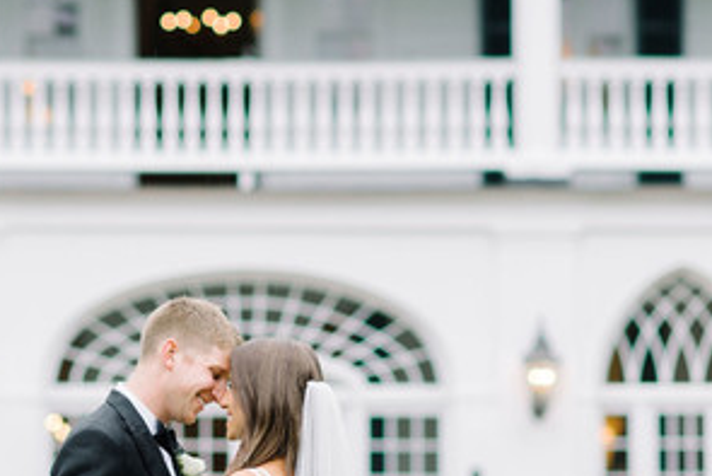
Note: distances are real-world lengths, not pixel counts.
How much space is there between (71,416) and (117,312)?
1031 millimetres

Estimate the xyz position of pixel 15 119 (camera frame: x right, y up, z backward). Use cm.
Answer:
(-305, 106, -1964)

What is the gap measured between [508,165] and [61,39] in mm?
5440

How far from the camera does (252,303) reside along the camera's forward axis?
19.9m

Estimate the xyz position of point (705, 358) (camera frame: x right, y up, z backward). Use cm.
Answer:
(314, -109, -2002)

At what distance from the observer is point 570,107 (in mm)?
19913

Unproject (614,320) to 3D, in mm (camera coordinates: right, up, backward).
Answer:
(2294, -733, -19760)

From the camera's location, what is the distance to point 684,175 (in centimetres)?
2072

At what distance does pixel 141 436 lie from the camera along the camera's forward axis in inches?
257

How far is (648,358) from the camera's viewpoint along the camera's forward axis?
65.7 ft

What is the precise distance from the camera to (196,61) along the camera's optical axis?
69.6 feet

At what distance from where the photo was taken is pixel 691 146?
2031 centimetres

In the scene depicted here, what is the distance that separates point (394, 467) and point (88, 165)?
12.6 ft

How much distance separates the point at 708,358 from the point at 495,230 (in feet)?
7.48

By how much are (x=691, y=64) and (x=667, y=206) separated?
1.33m

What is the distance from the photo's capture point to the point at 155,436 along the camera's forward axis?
6602 mm

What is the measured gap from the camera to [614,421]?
19916 mm

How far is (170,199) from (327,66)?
6.11 ft
